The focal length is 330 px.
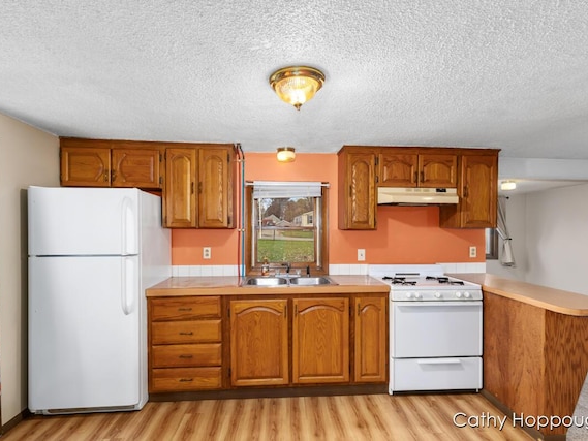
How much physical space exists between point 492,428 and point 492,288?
988mm

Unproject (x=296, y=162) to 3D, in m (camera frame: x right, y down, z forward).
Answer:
(0.02, -0.60, 3.43)

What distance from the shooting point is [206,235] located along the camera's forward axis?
3.34 meters

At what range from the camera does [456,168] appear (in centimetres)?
320

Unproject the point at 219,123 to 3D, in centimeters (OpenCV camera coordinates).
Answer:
(-56, -73, 250)

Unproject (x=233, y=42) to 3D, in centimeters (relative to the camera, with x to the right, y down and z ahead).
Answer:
(-26, -76, 142)

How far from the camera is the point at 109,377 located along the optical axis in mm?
2448

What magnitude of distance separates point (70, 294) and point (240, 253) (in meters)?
1.47

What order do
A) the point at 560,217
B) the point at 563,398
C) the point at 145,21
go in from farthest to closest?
the point at 560,217, the point at 563,398, the point at 145,21

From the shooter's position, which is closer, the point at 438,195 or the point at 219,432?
the point at 219,432

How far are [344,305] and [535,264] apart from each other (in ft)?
17.1

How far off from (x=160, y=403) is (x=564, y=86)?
3.49 metres

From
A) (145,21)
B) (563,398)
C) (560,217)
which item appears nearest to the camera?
(145,21)

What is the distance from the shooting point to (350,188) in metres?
3.14

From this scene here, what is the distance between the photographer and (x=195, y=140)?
296cm

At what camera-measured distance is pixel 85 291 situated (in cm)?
241

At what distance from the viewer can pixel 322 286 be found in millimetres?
2772

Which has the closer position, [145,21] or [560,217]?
[145,21]

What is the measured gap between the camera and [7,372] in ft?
7.46

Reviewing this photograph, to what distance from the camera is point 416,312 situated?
108 inches

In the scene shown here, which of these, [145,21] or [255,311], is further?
[255,311]

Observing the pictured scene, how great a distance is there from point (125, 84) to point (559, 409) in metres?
3.28

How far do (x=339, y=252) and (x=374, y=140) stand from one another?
117 centimetres
